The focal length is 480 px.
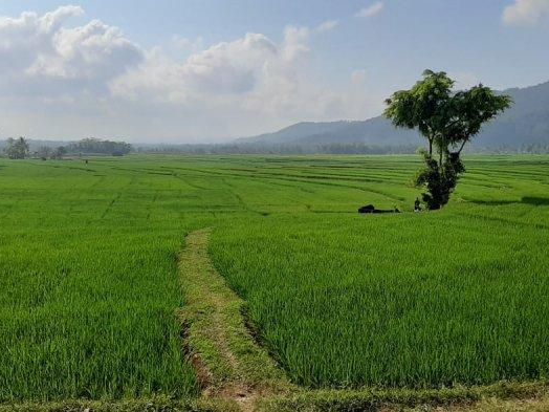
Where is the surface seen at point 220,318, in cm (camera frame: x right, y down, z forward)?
(-89, 186, 800)

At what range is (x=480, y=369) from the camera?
616cm

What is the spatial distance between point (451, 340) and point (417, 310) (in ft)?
4.14

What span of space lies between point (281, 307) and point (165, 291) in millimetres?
2448

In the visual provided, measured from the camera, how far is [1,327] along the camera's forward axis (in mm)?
7475

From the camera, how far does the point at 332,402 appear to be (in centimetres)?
556

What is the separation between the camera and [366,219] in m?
20.0

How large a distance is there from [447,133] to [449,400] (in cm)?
2162

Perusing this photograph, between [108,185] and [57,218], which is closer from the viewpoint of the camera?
[57,218]

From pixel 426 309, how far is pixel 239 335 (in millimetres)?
3321

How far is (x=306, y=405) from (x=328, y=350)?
1166 millimetres

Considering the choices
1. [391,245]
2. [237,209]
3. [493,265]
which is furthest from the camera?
[237,209]

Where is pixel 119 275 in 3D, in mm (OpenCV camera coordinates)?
(-3384, 1516, 10585)

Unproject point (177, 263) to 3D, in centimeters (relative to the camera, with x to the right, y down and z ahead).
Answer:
(-242, 144, 1207)

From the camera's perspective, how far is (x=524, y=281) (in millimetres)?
10063

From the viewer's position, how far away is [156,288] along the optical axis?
9.58 m

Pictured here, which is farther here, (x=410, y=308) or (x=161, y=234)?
(x=161, y=234)

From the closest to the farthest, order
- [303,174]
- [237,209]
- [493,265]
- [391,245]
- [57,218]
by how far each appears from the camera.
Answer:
[493,265] < [391,245] < [57,218] < [237,209] < [303,174]

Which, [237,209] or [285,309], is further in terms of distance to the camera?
[237,209]

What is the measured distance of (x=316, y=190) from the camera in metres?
40.5

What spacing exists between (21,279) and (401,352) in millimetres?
8005

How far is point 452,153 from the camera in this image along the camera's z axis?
2589 cm

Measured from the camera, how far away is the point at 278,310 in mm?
8203
